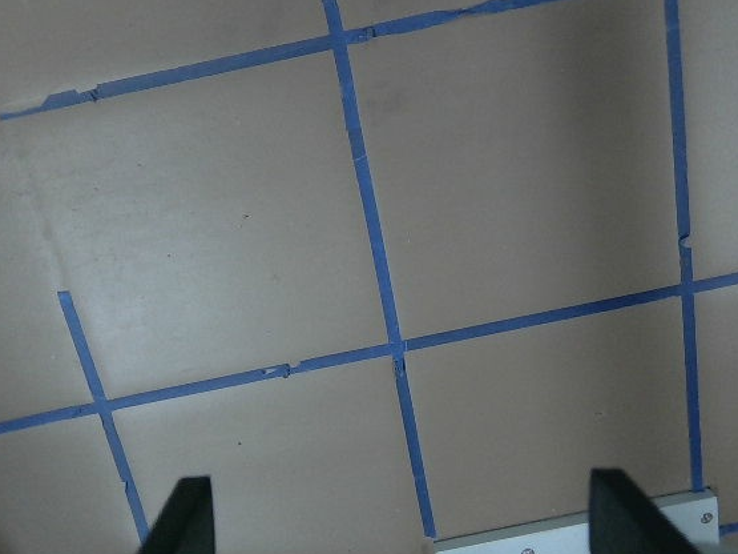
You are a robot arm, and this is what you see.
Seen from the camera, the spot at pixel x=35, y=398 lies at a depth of 493 mm.
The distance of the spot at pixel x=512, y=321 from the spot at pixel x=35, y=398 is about 391 mm.
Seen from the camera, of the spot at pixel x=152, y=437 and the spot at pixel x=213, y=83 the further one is the spot at pixel x=152, y=437.
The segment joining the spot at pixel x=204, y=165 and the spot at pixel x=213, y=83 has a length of 59 mm.
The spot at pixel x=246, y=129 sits 445 mm from the camera.
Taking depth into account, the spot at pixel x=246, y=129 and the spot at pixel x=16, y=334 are 245 mm apart.
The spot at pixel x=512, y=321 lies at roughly 503 mm from the camera.
